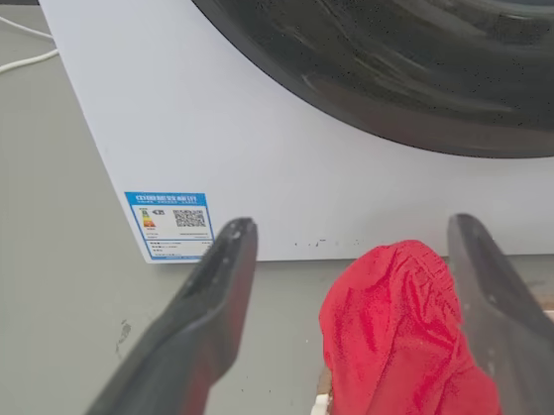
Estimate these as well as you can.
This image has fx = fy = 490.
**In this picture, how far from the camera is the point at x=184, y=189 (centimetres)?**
46.4cm.

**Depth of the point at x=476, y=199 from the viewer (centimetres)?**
47.4cm.

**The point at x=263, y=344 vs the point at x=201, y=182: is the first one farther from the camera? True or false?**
True.

